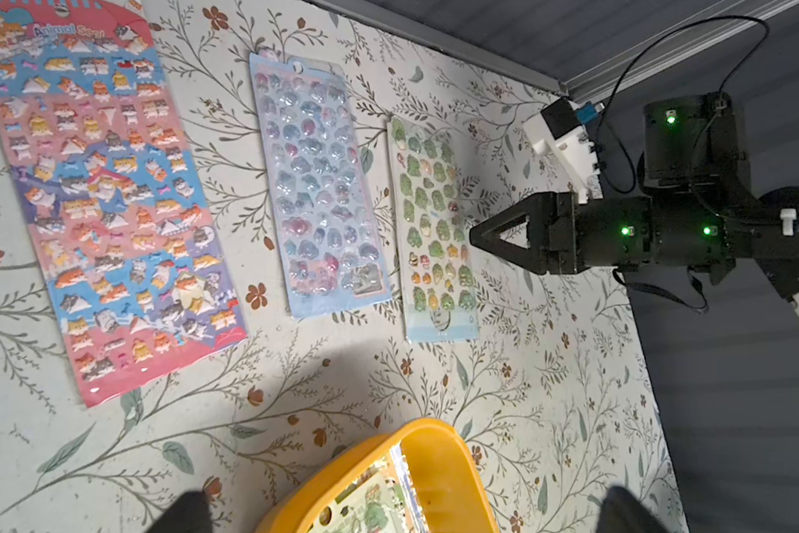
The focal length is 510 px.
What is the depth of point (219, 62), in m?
0.365
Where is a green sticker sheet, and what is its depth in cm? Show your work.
Pixel: (434, 254)
Edges: (424, 129), (443, 341)
Span in the image = √((443 - 424)² + (341 - 129)²) = 213 px
Actual span ≈ 19.6 cm
Distance from the camera = focal length · actual span / span in the image = 510 · 19.6 / 213 = 46.9 cm
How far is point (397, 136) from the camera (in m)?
0.481
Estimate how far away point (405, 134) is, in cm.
49.0
